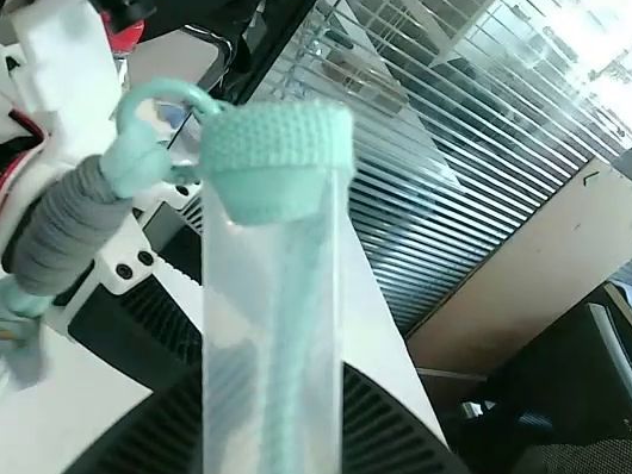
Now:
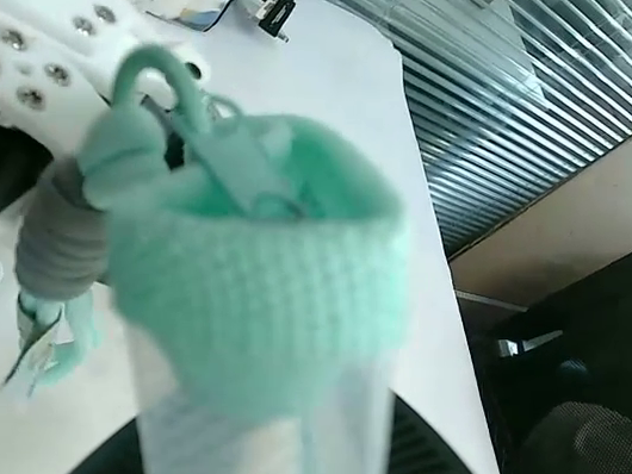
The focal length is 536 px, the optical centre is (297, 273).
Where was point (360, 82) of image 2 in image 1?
hidden
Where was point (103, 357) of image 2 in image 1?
out of view
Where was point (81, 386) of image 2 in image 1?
out of view
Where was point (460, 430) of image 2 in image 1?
out of view
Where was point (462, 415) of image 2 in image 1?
hidden
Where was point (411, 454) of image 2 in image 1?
on the gripper
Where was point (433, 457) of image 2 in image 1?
on the gripper
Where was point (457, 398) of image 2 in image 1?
hidden
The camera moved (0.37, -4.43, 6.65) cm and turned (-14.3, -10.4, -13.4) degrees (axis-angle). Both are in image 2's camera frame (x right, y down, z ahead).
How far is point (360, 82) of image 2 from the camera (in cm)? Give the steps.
In image 1: hidden, so can't triangulate
Estimated depth ≈ 56.9 cm
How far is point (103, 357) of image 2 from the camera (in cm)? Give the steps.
In image 1: out of view, so can't triangulate
Estimated depth ≈ 32.9 cm
